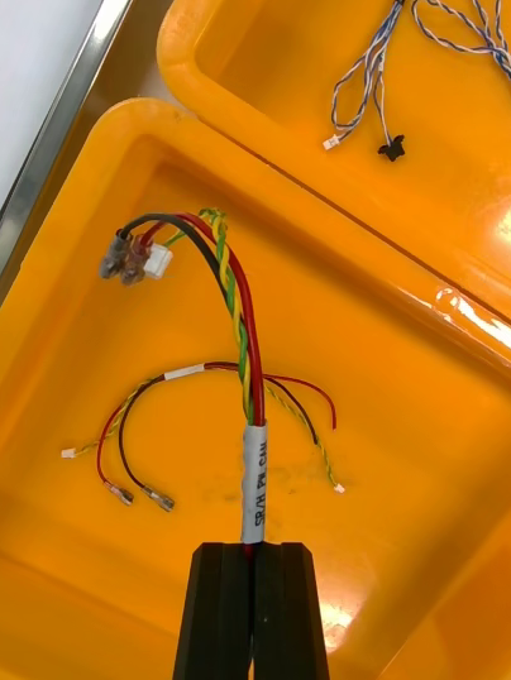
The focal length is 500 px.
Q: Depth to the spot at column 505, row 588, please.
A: The depth is 30.9 cm.
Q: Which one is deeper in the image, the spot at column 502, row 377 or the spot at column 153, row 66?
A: Probably the spot at column 502, row 377.
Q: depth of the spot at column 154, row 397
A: About 30.1 cm from the camera.
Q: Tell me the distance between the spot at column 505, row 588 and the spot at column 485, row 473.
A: Best guess: 6.8 cm.
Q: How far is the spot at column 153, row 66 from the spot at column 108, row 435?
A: Around 21.1 cm, point to point.
